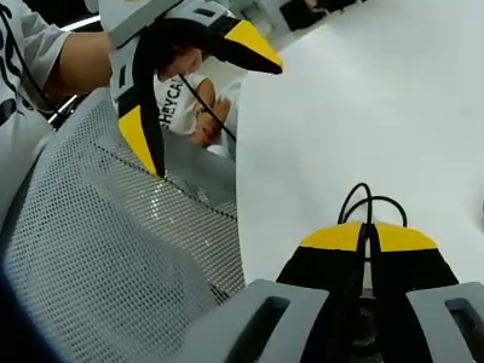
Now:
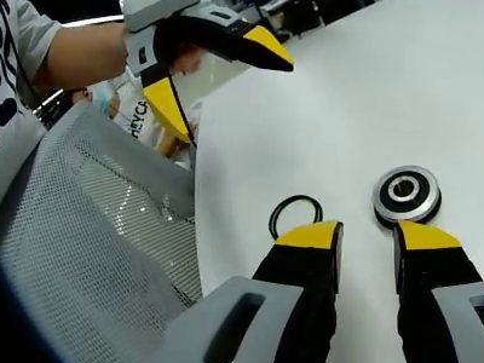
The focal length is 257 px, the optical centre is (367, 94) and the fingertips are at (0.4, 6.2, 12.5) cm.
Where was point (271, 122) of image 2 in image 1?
[316, 106]
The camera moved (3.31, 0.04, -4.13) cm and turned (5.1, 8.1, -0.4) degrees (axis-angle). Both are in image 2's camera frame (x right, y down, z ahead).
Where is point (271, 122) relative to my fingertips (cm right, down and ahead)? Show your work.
In image 1: (316, 106)
Lens distortion: too large to triangulate
Estimated depth ≈ 29.6 cm
Right of the camera ≈ -11.6 cm
Down from the camera ≈ 3.4 cm
From the fingertips = (right, down, depth) - fingertips = (-11.6, 3.4, 29.6) - (0.4, 6.2, 12.5) = (-12.0, -2.8, 17.1) cm
Would closing now pinch that exact spot? no
